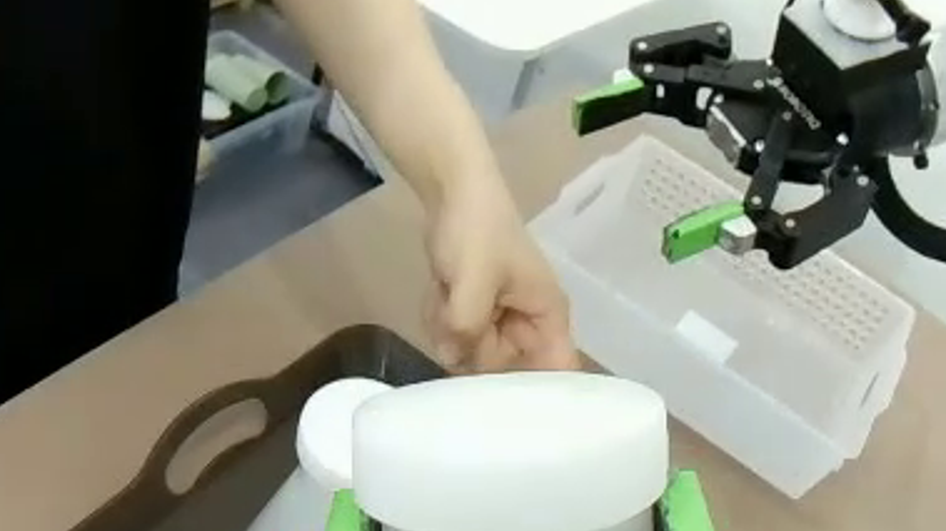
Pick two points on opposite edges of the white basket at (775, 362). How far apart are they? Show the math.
Actual span ~ 29.2 cm
Opposite edges: (560, 197), (875, 418)
Apparent span = sqrt((875 - 560)**2 + (418 - 197)**2) = 385 px
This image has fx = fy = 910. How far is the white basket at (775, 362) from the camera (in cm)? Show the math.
Depth = focal length * actual span / apparent span = 910 * 29.2 / 385 = 69.0 cm
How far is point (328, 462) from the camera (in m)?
0.348
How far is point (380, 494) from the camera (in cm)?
12.8
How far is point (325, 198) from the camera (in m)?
1.952
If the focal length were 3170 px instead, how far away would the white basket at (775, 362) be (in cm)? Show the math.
Depth = focal length * actual span / apparent span = 3170 * 29.2 / 385 = 240.4 cm
